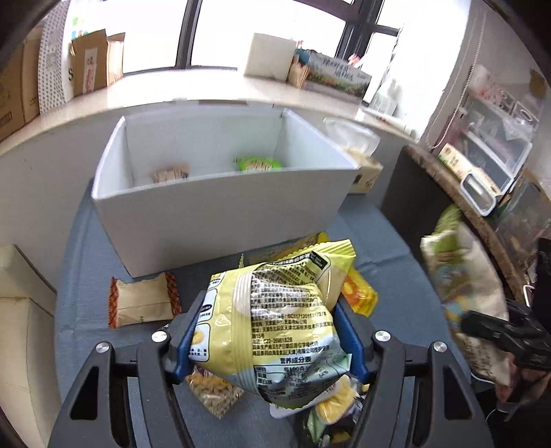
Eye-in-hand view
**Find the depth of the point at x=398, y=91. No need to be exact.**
I'd say 22 in.

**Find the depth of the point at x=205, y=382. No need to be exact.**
I'd say 6 in.

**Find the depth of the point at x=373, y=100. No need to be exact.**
I'd say 24 in.

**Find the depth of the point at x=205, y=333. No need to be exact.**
I'd say 3 in.

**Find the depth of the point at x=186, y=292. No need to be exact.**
I'd say 9 in.

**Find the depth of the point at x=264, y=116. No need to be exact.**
I'd say 13 in.

